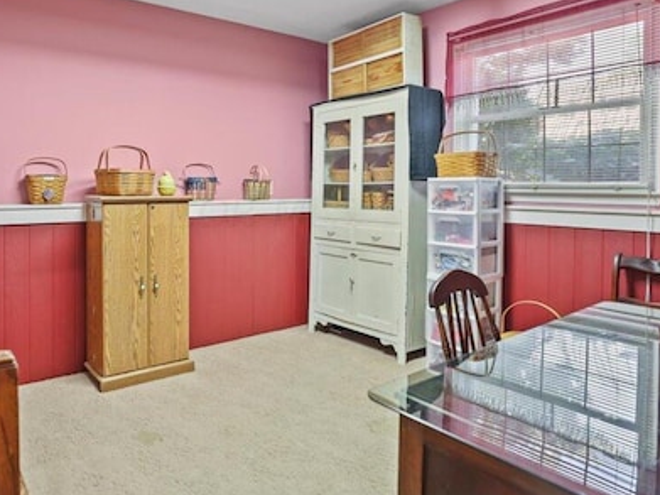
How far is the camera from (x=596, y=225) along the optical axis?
3116 millimetres

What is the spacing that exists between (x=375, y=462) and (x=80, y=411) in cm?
153

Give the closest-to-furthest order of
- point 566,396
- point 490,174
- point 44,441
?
point 566,396 < point 44,441 < point 490,174

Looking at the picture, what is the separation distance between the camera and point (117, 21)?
3.11 meters

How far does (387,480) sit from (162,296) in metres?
1.68

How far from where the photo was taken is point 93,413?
2581 mm

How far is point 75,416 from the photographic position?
2.53 m

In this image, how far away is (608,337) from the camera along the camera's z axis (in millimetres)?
1848

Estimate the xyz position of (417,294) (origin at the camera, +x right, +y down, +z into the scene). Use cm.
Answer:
(58, 31, 370)

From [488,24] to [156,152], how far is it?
7.75 feet

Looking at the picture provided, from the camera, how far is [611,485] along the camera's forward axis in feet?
3.06

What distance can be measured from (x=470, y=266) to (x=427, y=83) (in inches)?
55.9

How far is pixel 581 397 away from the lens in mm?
1302

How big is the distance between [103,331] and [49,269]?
547mm

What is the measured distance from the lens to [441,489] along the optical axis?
110 centimetres

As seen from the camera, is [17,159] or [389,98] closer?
[17,159]

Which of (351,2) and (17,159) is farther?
(351,2)

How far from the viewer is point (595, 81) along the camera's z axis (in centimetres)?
308

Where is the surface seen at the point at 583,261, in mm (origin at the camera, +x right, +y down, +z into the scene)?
(1405, 62, 3196)

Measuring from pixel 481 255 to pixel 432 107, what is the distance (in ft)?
3.60

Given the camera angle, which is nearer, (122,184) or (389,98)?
(122,184)

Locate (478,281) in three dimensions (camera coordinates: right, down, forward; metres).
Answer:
(0.52, 0.11, 1.97)

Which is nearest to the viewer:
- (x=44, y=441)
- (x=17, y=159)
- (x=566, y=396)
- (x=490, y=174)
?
(x=566, y=396)
